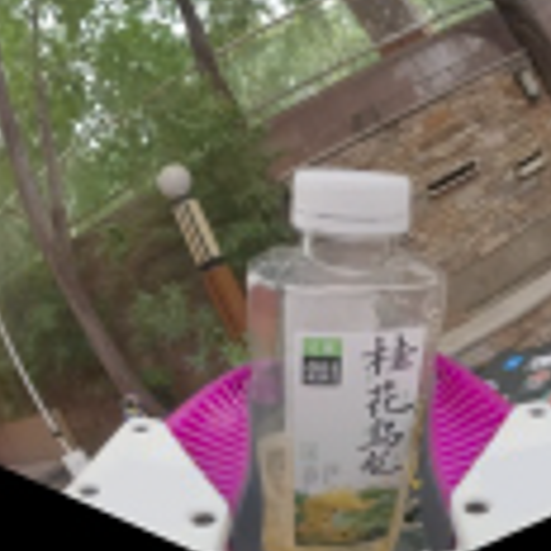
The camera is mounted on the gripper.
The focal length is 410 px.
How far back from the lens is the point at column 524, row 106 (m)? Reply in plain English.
3.11 meters from the camera.
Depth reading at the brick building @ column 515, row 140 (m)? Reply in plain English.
3.16 meters or so.
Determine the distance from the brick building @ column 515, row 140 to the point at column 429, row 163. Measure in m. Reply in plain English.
approx 0.89 meters
